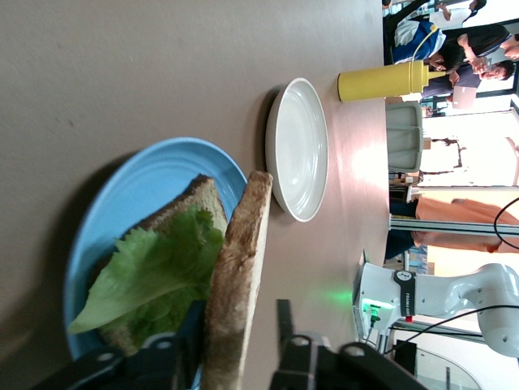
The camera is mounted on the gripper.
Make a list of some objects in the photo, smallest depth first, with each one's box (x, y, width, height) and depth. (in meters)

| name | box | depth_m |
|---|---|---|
| toasted bread slice | [201, 171, 71, 219] | 0.139 |
| green lettuce leaf | [68, 206, 156, 137] | 0.188 |
| blue plate | [63, 138, 184, 221] | 0.240 |
| toasted bread slice | [92, 175, 135, 181] | 0.266 |
| white oval dish | [265, 78, 63, 144] | 0.482 |
| yellow squeeze bottle | [337, 25, 108, 77] | 0.615 |

